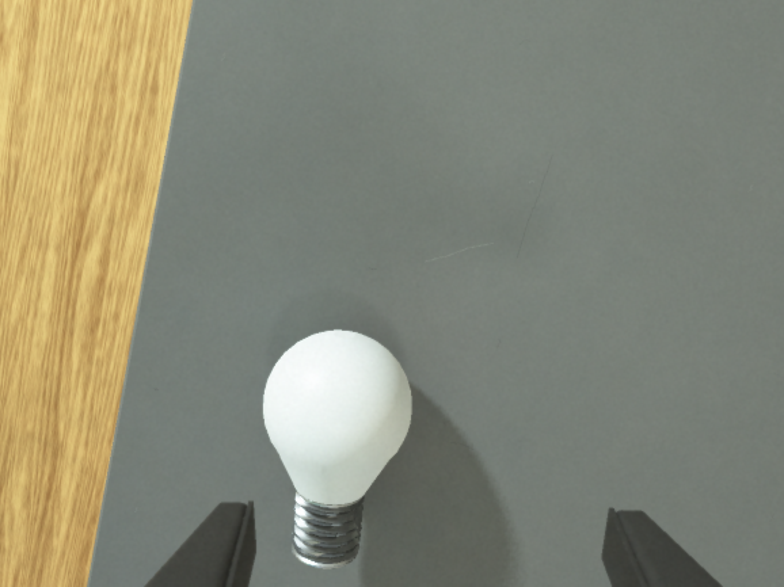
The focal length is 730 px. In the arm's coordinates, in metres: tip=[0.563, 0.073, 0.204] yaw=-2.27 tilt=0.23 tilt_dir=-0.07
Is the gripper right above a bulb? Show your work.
Bulb: pixel (334, 435)
Spot straight below the gripper: (455, 337)
Offset right in the image ≈ -0.036 m
Offset up in the image ≈ -0.020 m
Image right, in the arm's axes = (cos(yaw), sin(yaw)) = (cos(-2.27), sin(-2.27)) = (-0.644, -0.765)
Image up, in the arm's axes = (-sin(yaw), cos(yaw)) = (0.765, -0.644)
Move = offset right * image right + offset up * image up = -0.036 * (-0.644, -0.765) + (-0.020) * (0.765, -0.644) = (0.008, 0.040) m
New position = tip + move = (0.563, 0.073) + (0.008, 0.040) = (0.571, 0.113) m
Length of the move = sqrt(0.008^2 + 0.040^2) = 0.041 m
Lined up (within 0.02 m)? 0.041 >= 0.02, so no
